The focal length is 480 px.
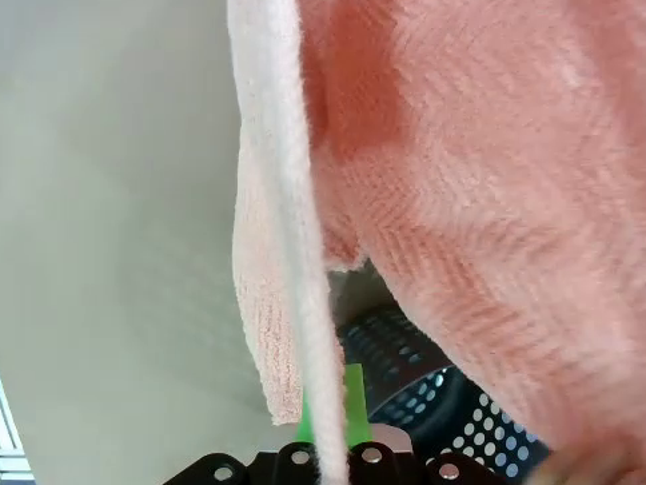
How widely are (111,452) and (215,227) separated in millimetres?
282

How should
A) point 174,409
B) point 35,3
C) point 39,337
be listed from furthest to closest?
point 174,409 → point 39,337 → point 35,3

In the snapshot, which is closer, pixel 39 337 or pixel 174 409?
pixel 39 337

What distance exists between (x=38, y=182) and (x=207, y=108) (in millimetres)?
181

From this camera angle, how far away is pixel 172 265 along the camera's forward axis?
1.492 feet

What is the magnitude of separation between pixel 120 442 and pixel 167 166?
0.305 m

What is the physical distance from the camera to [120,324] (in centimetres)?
45.3

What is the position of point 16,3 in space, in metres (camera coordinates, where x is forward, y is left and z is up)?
(0.371, 0.300, 0.242)

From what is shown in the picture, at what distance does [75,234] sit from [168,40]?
8.09 inches

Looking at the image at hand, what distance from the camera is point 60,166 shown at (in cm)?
41.3

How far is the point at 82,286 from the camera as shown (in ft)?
1.434

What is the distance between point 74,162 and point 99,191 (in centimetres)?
3.9

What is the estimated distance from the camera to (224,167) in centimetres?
45.0

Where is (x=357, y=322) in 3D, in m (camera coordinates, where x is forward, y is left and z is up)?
(0.501, -0.036, -0.084)

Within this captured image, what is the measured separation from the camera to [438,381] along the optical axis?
21.41 inches

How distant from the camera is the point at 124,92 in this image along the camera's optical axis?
16.37 inches

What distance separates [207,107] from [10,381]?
0.358 metres

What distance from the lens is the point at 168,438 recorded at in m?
0.484

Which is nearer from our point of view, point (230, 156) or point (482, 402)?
point (230, 156)

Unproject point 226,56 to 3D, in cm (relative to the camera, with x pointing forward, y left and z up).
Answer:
(42.9, 9.0, 17.6)

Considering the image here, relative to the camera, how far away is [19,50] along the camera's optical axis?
0.382 meters

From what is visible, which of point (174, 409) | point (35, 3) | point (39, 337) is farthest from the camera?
point (174, 409)
